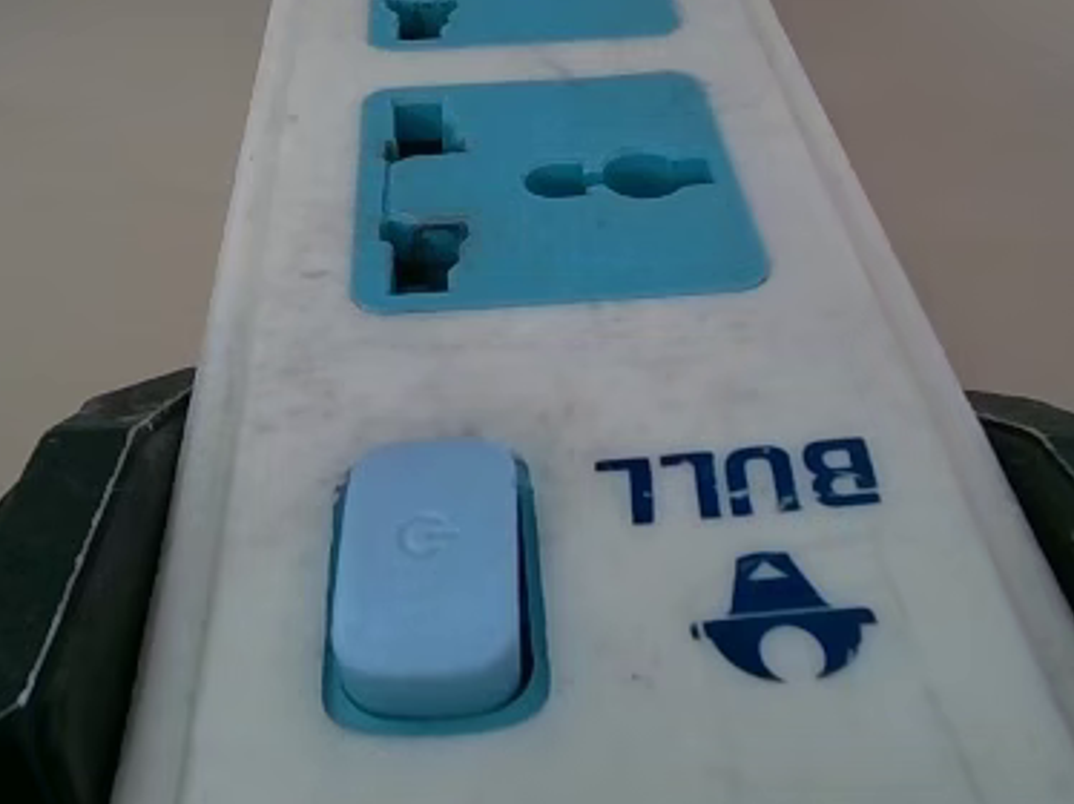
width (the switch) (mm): 11
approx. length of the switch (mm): 17
